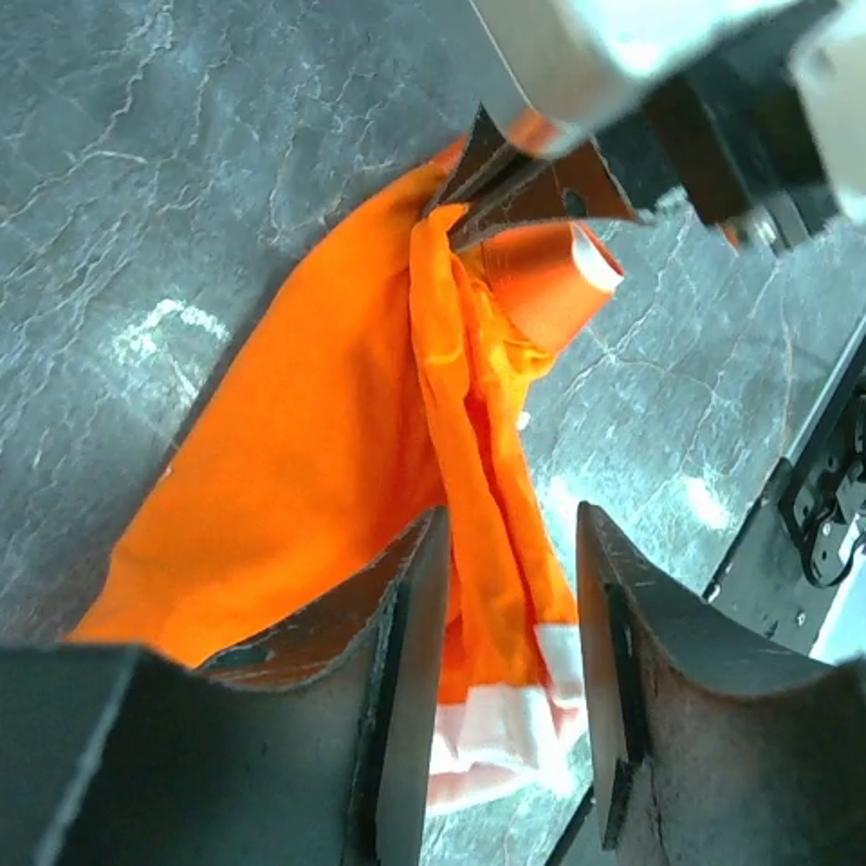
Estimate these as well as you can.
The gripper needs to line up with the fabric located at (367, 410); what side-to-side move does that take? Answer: From here, 4.1 cm left.
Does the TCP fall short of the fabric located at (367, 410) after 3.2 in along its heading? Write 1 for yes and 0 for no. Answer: 0
